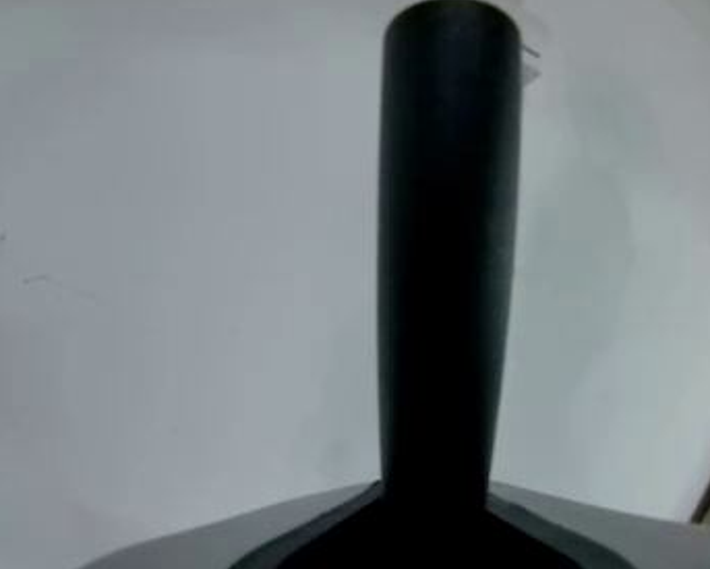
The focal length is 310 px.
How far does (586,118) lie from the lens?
13.12 inches

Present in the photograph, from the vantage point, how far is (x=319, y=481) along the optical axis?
0.32m

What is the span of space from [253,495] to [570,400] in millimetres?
434

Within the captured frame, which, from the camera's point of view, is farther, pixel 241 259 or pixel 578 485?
pixel 578 485

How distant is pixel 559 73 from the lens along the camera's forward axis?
32.7cm

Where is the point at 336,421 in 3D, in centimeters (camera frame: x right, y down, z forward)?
(-2.4, 14.5, 31.8)

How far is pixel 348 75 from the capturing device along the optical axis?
0.30 meters

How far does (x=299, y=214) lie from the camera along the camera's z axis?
0.31m

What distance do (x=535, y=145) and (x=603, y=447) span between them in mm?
483

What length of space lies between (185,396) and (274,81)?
1.064ft

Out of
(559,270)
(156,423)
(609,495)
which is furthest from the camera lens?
(609,495)

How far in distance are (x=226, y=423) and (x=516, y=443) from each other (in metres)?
0.36

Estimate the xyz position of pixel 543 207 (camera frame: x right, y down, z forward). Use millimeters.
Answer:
(221, -100, 332)

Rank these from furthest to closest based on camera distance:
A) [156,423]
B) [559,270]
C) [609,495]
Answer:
[609,495]
[559,270]
[156,423]

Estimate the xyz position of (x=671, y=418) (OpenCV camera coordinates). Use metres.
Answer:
(0.623, 0.252, 0.384)

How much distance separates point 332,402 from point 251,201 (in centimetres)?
21.5

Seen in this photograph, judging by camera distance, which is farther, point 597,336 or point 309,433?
point 597,336

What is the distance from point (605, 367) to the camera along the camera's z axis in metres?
0.35

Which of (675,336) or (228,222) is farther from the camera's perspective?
(675,336)

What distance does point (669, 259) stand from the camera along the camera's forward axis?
0.36 meters

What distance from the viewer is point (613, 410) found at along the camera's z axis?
361 millimetres

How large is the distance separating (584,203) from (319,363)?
38.3cm

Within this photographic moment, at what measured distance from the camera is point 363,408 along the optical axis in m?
0.32
